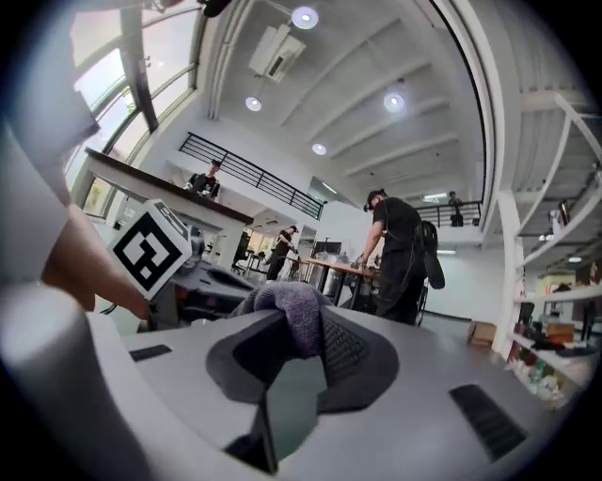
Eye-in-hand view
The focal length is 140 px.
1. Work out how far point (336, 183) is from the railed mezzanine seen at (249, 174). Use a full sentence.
The Euclidean distance from point (336, 183) to the railed mezzanine seen at (249, 174) measures 436 cm.
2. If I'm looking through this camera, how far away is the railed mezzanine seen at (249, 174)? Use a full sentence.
Along the camera's viewing axis, the railed mezzanine seen at (249, 174) is 503 cm out.
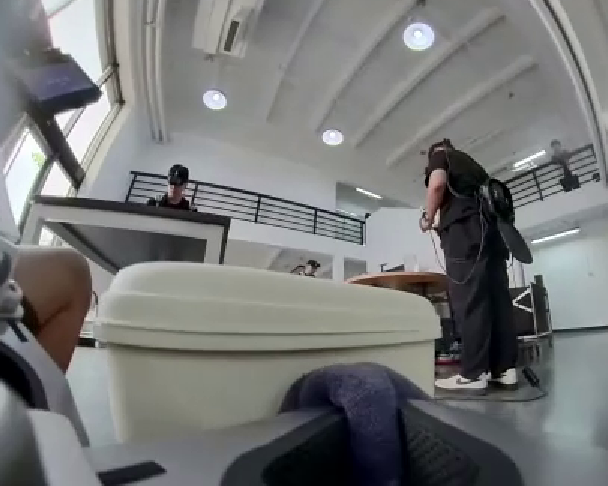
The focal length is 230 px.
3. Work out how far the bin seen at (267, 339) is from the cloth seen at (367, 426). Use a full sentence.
The Euclidean distance from the bin seen at (267, 339) to the cloth seen at (367, 426) measures 6 cm.
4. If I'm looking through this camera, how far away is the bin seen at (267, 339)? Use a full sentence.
Along the camera's viewing axis, the bin seen at (267, 339) is 10 cm out.
